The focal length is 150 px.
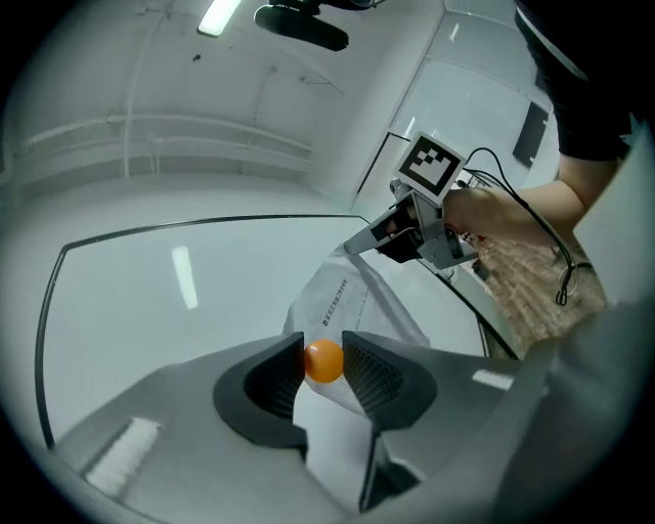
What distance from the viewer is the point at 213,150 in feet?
4.472

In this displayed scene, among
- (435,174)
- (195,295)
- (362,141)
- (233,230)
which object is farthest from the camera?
(362,141)

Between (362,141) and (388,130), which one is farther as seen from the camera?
(362,141)

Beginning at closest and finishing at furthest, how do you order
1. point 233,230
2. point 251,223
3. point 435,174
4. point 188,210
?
point 435,174 < point 233,230 < point 251,223 < point 188,210

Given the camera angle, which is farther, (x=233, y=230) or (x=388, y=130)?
(x=388, y=130)

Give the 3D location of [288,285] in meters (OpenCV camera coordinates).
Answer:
(-0.130, 0.087, 0.506)

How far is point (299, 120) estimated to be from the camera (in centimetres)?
198.1

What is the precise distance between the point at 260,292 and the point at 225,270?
11.4 cm

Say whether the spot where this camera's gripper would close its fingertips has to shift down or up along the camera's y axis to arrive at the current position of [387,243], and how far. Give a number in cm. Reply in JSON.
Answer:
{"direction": "up", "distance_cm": 7.9}

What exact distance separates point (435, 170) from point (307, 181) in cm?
249.8

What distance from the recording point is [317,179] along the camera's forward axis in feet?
7.341

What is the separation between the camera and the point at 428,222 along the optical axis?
0.169 meters

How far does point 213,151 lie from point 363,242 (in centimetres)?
220.9

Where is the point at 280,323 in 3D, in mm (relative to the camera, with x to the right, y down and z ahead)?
(-122, 173, 384)

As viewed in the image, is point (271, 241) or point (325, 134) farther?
point (325, 134)

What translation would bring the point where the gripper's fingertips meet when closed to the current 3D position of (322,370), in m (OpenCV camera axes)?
(-0.011, 0.026, -0.015)

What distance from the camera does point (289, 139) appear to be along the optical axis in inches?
82.06

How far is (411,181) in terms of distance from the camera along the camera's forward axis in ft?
0.511

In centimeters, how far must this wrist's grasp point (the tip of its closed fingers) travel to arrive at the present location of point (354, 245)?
14.9

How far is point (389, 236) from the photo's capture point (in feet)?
0.670

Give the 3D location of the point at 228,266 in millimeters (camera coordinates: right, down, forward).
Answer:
(-277, 21, 394)

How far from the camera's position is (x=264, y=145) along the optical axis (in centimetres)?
193.6

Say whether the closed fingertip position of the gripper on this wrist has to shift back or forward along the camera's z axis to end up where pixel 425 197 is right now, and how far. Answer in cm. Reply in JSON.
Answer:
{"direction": "forward", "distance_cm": 4.7}

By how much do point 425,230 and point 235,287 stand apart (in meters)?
0.427

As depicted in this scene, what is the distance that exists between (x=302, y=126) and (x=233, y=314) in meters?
2.987

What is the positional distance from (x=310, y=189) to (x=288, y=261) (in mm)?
2035

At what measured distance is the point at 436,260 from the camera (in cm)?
19.9
